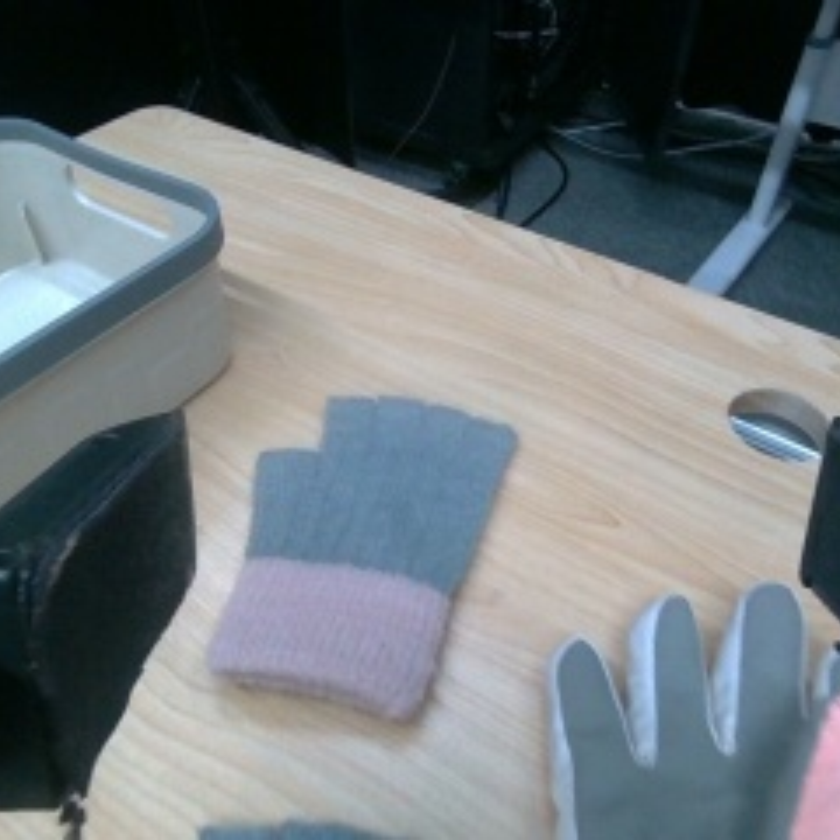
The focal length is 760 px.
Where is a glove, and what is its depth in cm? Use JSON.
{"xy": [736, 761], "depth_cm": 23.4}
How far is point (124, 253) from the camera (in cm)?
42.6
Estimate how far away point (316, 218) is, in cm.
51.2
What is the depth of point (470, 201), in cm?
167.6
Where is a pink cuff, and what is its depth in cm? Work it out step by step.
Position in the image: (327, 624)
Edge pixels: (230, 607), (434, 656)
Apparent size = sqrt((434 - 230)^2 + (656 - 607)^2) = 210 px
Real size ≈ 7.9 cm
Depth = focal length * real size / apparent size = 760 * 7.9 / 210 = 28.6 cm
